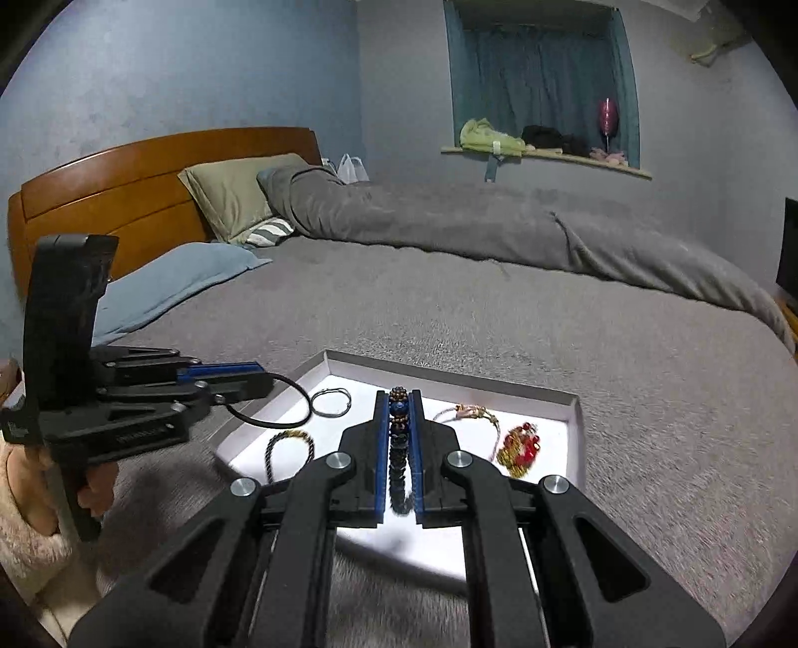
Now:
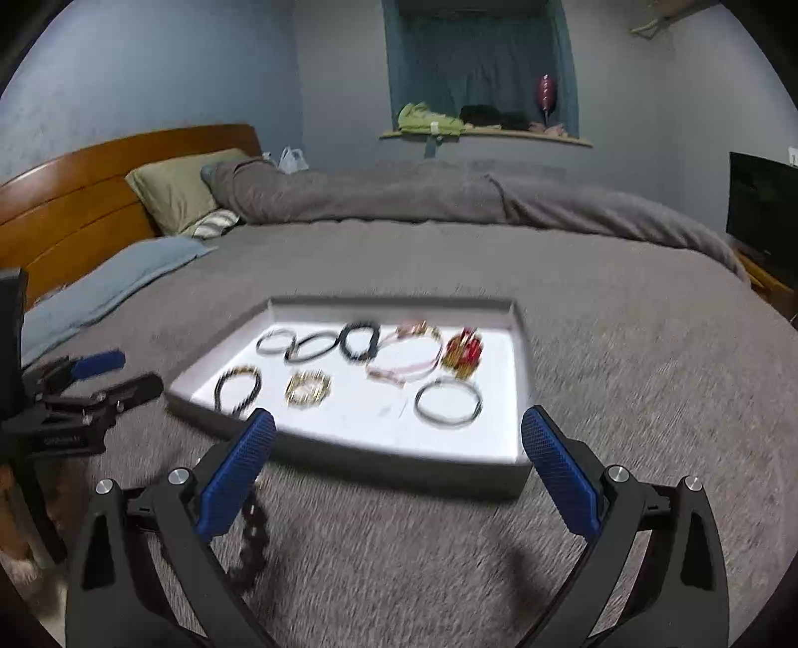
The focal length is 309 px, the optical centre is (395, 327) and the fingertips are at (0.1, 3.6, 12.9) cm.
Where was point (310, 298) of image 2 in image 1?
[368, 359]
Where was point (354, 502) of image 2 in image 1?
[400, 597]
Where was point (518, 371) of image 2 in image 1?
[570, 472]
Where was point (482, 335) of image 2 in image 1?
[539, 424]
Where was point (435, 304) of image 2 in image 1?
[496, 385]
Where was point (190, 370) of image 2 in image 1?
[239, 429]
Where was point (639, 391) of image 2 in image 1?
[674, 503]
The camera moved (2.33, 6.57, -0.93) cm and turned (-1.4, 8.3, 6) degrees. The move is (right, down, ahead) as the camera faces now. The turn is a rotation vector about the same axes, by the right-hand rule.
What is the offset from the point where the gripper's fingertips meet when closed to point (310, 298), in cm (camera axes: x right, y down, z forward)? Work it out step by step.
Same point in image 1: (368, 359)
Lens distortion: small
Without the rotation = (368, 359) rotated by (1.4, -8.3, -6) degrees = (325, 357)
Shift in y = 357 - 298 = 59 px
Pixels from centre = 357 - 327 = 30 px
Depth = (focal length × move down - pixels from centre × move ahead) / shift = (309 × 6.57 - 30 × (-0.93)) / 59 = (2030.13 - (-27.9)) / 59 = 2058.03 / 59 = 34.9 cm
Right of the camera ≈ -9.9 cm
Down from the camera ≈ -3.4 cm
From the fingertips = (right, down, depth) - fingertips = (-9.9, -3.4, 34.9) - (0.1, 3.6, 12.9) = (-10.0, -7.0, 22.0) cm
Between the fingers? no
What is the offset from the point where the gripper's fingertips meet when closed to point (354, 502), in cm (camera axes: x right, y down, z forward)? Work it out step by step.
Same point in image 1: (400, 597)
Lens distortion: too large to triangulate
Depth ≈ 15.1 cm
Right of the camera ≈ -2.3 cm
Down from the camera ≈ 9.8 cm
From the fingertips = (right, down, depth) - fingertips = (-2.3, 9.8, 15.1) - (0.1, 3.6, 12.9) = (-2.4, 6.2, 2.2) cm
Between the fingers? no
